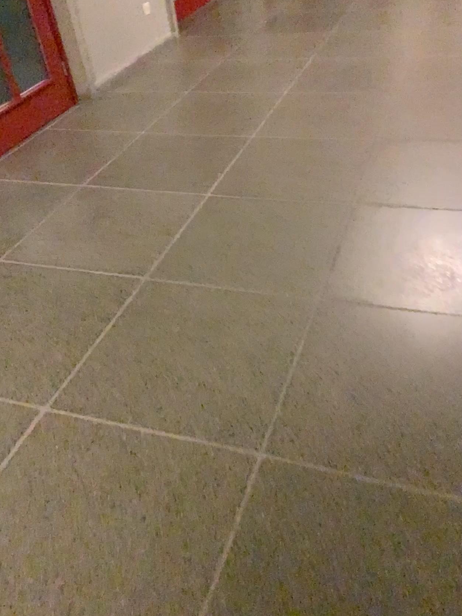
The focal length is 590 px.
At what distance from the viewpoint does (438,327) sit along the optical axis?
6.16ft

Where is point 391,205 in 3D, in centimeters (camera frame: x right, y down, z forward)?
(69, -44, 250)

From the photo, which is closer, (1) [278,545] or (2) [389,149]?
(1) [278,545]

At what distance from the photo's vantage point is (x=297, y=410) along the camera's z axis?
1684 mm

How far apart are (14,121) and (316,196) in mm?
1954

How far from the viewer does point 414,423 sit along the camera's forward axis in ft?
5.22

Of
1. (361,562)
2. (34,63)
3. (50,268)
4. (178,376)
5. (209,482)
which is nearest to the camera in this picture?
(361,562)

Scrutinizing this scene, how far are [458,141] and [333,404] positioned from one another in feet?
6.11

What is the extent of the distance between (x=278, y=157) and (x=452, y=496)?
2014 mm

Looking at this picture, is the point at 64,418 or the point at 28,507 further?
the point at 64,418

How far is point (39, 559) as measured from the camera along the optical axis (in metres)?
1.43

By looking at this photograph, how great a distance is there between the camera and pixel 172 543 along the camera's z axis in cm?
142

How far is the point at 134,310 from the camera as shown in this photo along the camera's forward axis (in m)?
2.14

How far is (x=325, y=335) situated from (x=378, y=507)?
2.06 feet

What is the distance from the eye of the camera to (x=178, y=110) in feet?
12.2

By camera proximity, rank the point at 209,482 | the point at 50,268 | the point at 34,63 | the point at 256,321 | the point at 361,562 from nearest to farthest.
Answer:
1. the point at 361,562
2. the point at 209,482
3. the point at 256,321
4. the point at 50,268
5. the point at 34,63

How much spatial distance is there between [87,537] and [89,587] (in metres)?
0.13

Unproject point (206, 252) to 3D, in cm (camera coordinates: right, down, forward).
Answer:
(-10, -23, 238)

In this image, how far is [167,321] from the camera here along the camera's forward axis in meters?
2.07

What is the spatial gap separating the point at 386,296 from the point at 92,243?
50.1 inches

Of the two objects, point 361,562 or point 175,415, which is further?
point 175,415

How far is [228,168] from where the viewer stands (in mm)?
2956

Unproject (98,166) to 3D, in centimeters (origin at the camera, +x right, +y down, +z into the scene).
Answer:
(-72, -77, 318)
